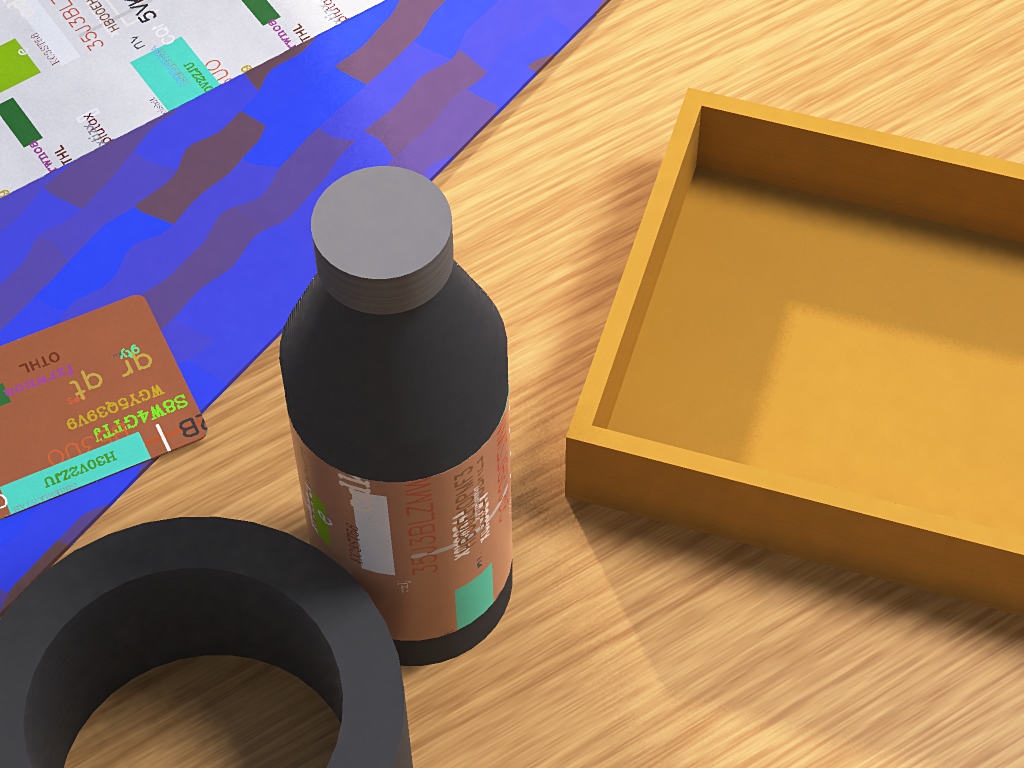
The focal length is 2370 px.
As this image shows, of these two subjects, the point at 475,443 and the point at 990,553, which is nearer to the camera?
the point at 475,443

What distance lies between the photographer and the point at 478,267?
27.23 inches

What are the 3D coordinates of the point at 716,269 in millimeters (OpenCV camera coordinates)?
(59, -33, 687)

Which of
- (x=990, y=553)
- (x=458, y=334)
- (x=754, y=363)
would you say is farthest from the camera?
(x=754, y=363)

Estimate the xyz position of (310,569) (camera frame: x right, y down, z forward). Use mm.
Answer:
(-50, 46, 583)

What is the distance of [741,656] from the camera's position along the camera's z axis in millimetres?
622

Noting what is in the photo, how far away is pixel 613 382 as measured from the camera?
647mm

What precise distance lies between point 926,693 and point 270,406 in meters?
0.198

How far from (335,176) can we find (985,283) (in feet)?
0.637

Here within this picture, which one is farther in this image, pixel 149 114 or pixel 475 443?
pixel 149 114

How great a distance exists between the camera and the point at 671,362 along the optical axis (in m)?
0.669

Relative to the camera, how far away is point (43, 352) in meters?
0.674

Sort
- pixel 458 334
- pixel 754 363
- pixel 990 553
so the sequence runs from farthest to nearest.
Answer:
pixel 754 363 → pixel 990 553 → pixel 458 334

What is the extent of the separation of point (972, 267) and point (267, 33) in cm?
22.9

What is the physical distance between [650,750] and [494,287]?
0.497ft

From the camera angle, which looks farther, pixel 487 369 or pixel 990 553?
pixel 990 553

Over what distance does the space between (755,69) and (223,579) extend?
0.252m

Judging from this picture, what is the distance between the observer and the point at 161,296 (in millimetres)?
685

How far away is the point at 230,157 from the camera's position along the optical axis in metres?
0.712

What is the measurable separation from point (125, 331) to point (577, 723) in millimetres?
176

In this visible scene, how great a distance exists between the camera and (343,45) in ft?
2.415

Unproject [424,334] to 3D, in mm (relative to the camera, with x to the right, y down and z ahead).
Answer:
(-19, -11, 515)

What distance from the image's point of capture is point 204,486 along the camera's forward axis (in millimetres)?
652
